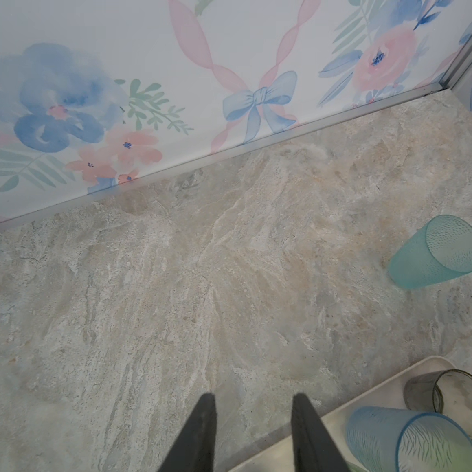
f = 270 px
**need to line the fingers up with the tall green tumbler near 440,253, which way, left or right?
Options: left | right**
right

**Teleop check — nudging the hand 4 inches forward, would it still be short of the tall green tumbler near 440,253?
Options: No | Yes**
Yes

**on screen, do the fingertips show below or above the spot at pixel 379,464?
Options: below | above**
above

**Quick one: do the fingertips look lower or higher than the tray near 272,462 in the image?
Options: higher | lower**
higher

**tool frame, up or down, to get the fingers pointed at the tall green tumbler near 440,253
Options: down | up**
down

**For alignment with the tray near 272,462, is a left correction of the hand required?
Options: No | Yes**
No

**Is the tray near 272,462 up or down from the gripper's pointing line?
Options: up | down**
down

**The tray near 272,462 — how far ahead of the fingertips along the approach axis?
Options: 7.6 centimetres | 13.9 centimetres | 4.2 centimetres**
13.9 centimetres

